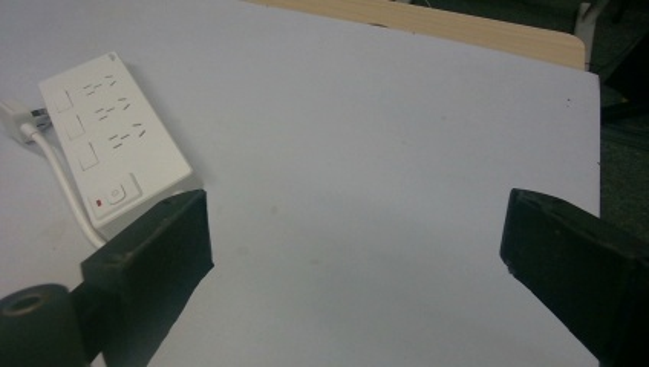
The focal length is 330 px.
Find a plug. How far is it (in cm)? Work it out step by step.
Location: (17, 115)
Opposite edges: (18, 103), (18, 141)
Apparent span = 141 − 103 = 38 px
True span ≈ 3.7 cm
Distance = focal length × true span ÷ apparent span = 330 × 3.7 ÷ 38 = 32.1 cm
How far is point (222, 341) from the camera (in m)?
0.227
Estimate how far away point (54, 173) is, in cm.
31.6
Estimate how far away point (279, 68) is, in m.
0.375
